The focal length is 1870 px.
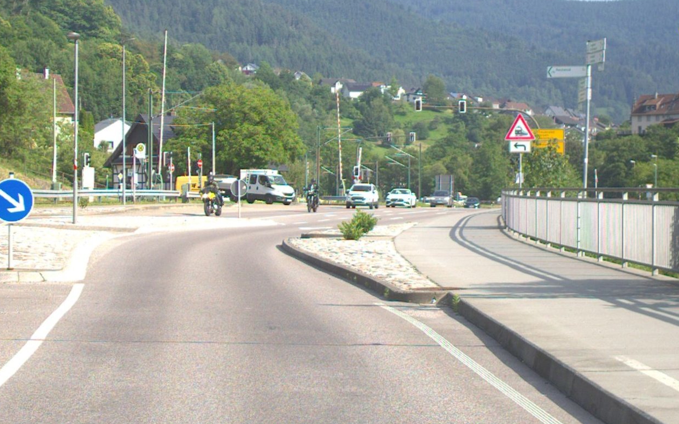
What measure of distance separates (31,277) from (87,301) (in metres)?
3.90

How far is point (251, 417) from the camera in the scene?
460 inches

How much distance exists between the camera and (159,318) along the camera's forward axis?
1905 cm

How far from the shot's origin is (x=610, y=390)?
12165mm

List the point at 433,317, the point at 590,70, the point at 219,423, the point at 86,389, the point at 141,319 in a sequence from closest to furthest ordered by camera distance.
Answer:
the point at 219,423, the point at 86,389, the point at 141,319, the point at 433,317, the point at 590,70

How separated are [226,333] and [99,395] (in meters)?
4.90

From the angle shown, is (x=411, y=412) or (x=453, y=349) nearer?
(x=411, y=412)

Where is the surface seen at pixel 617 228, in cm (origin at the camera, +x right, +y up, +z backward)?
(448, -26, -3034)

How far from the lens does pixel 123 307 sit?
67.6ft

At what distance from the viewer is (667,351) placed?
14.7 meters

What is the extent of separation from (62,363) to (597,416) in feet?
15.3

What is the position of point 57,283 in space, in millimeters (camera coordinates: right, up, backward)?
(-3653, -919, -24182)

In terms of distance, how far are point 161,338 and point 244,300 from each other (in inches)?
213

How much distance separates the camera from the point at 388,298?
23.7m

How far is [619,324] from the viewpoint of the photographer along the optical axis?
56.5 ft

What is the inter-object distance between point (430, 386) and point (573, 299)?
7.45m

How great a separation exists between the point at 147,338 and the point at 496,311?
164 inches

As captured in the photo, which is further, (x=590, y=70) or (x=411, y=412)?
(x=590, y=70)

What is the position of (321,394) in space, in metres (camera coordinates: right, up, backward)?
(-0.13, -1.27, -13.14)

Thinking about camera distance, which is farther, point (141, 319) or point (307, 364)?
point (141, 319)

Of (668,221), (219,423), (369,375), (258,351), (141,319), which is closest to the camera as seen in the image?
(219,423)

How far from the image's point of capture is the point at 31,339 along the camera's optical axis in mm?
16702

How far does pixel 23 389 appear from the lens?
12.9 metres
